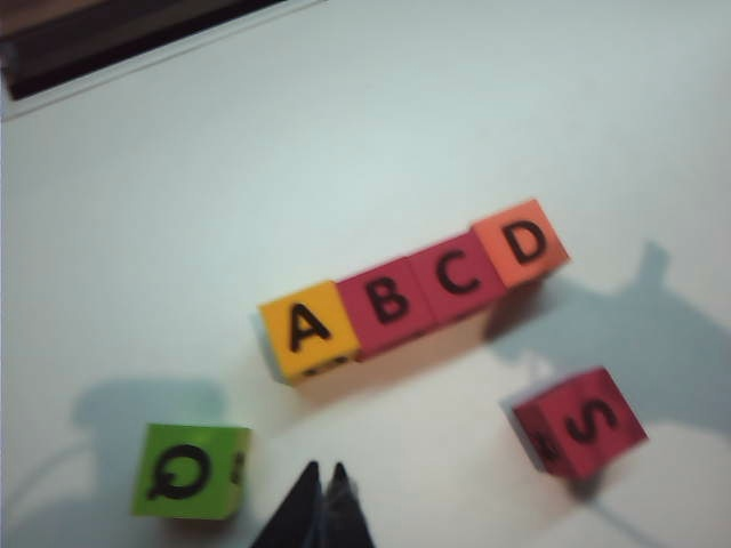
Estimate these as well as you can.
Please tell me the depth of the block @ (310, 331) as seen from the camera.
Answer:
32.4 cm.
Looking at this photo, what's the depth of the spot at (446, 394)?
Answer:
36.6 cm.
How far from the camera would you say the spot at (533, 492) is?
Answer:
35.0 cm.
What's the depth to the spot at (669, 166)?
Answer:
43.1 cm.
